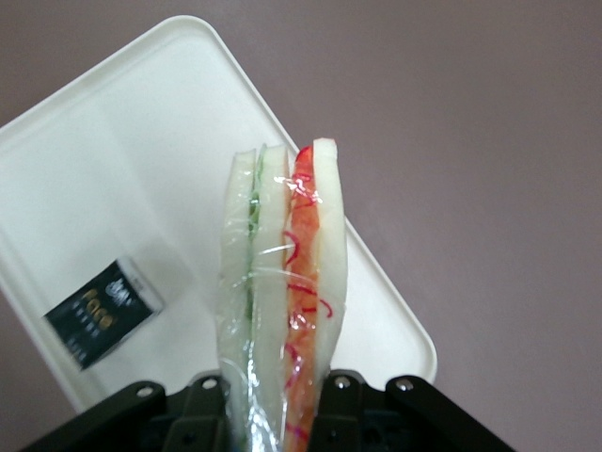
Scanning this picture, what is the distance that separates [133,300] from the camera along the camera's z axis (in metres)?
0.276

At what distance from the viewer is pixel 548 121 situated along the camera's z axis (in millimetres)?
316

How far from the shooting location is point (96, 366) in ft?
0.989

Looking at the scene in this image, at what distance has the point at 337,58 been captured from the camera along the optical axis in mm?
321

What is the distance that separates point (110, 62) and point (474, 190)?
337mm

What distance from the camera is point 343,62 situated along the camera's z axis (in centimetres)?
32.0

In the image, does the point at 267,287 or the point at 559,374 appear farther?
the point at 559,374

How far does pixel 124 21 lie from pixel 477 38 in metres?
0.317

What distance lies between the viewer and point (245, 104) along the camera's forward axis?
316 mm

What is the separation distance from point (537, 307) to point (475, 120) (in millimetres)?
170

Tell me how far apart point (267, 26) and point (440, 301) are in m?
0.285

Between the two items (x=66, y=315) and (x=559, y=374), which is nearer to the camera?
(x=66, y=315)

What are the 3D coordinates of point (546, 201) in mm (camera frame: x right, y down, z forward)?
(209, -21, 312)

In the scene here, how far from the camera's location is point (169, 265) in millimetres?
307

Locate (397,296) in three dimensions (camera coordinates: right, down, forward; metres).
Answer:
(0.077, 0.058, 0.301)

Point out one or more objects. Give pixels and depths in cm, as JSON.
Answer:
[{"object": "sandwich", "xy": [282, 282], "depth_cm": 11.9}, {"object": "tray", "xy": [122, 188], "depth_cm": 31.2}]

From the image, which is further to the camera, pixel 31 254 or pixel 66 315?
pixel 31 254

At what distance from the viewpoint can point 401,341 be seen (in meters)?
0.301
